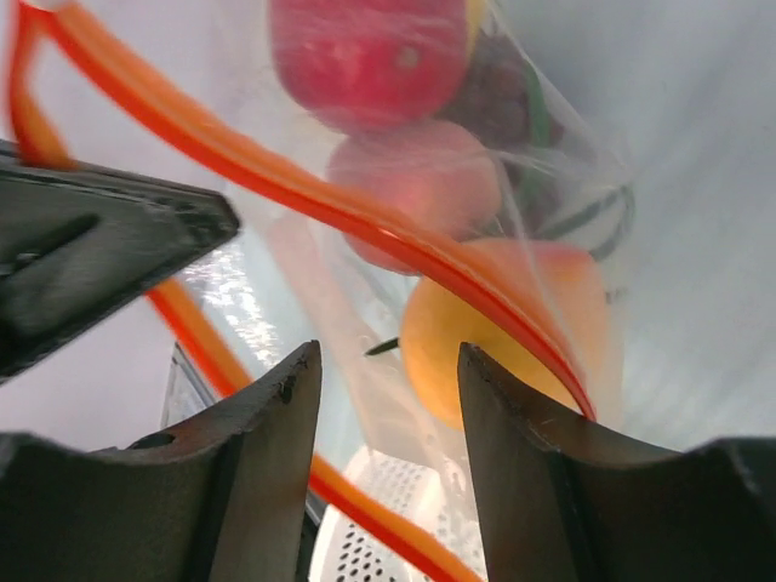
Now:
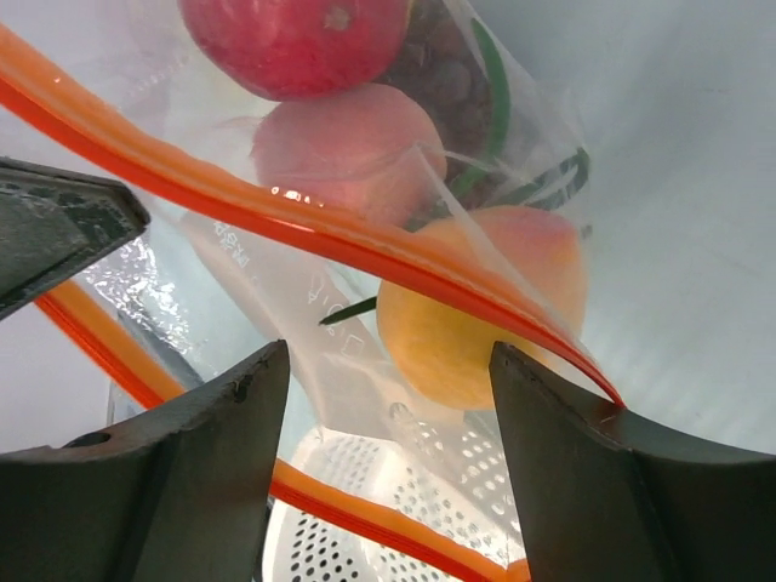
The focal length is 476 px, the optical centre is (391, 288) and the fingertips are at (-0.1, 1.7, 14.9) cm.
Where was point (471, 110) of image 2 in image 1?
[524, 145]
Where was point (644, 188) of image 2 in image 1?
[694, 219]
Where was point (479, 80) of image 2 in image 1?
[532, 118]
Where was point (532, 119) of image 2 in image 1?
[579, 155]
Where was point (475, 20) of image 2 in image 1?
[528, 63]
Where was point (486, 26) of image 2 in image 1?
[537, 68]
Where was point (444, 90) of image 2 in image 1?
[501, 126]
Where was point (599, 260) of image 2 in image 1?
[646, 287]
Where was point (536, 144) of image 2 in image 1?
[588, 177]
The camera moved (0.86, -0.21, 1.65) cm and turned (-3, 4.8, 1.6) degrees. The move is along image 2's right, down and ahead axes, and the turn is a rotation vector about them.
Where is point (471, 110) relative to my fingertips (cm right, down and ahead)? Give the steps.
Same point in image 1: (524, 145)
Lens distortion: small
Corrected for the turn = (524, 145) rotated by (3, -4.8, -1.6) degrees = (479, 117)
Shift in x = 479 - 471 = 8 px, too small to triangulate
Depth by eye ≈ 25.5 cm
Right of the camera = (x - centre x) · depth / focal length = (471 - 391) · 25.5 / 476 = 4.3 cm
Down from the camera = (y - centre y) · depth / focal length = (110 - 288) · 25.5 / 476 = -9.5 cm
Offset = (right, down, depth) - fingertips = (4.3, -9.5, 25.5) - (-0.1, 1.7, 14.9) = (4.4, -11.2, 10.6) cm
Between the fingers? no
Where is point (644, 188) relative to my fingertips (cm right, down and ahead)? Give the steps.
Same point in image 1: (694, 219)
Lens distortion: small
Corrected for the turn = (694, 219) rotated by (3, -4.8, -1.6) degrees = (641, 190)
Shift in x = 641 - 644 = -3 px, too small to triangulate
Depth by eye ≈ 24.0 cm
Right of the camera ≈ 12.9 cm
Down from the camera ≈ -5.1 cm
Offset = (right, down, depth) - fingertips = (12.9, -5.1, 24.0) - (-0.1, 1.7, 14.9) = (13.0, -6.8, 9.1) cm
Between the fingers? no
